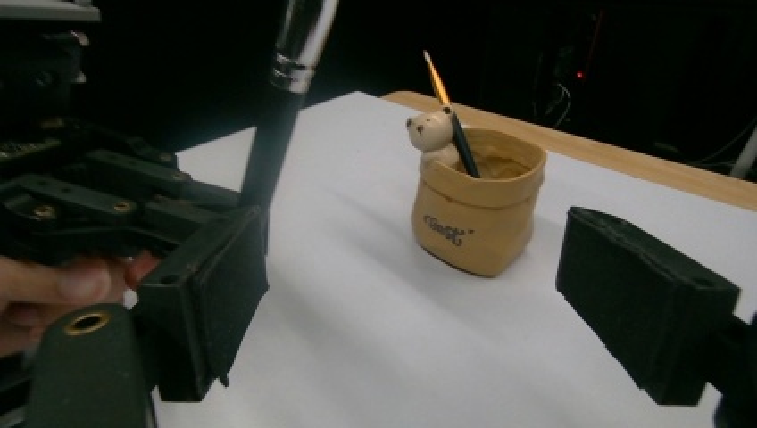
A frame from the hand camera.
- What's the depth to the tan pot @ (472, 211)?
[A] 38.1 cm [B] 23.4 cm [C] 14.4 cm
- B
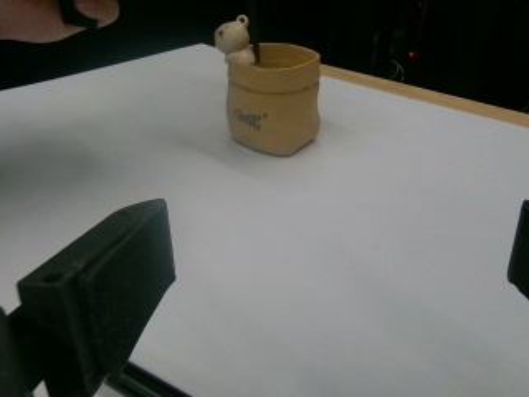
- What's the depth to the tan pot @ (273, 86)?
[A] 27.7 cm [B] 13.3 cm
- A
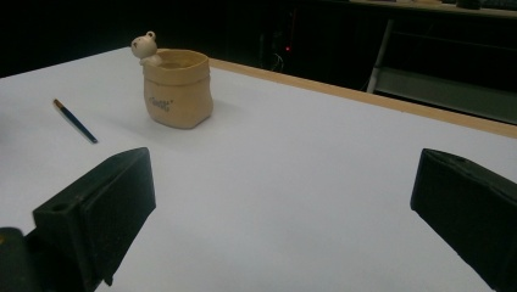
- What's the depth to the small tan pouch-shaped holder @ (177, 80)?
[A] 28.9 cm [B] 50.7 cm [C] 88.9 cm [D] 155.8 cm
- A
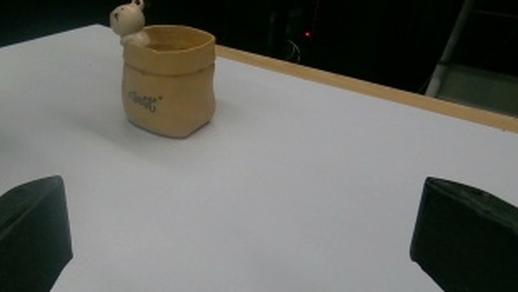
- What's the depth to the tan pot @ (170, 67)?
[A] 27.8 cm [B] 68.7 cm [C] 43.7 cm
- A
